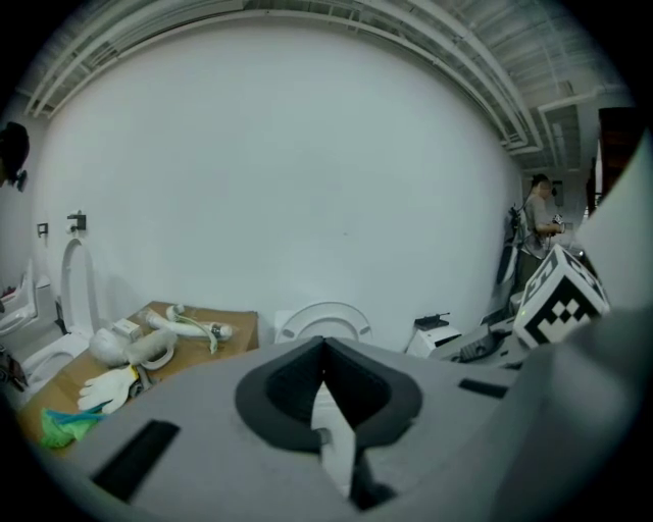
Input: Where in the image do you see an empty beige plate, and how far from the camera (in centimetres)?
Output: can't see any empty beige plate
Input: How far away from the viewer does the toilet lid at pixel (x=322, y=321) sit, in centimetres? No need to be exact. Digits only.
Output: 49
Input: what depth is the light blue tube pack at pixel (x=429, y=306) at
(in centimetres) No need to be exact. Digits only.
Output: light blue tube pack not found
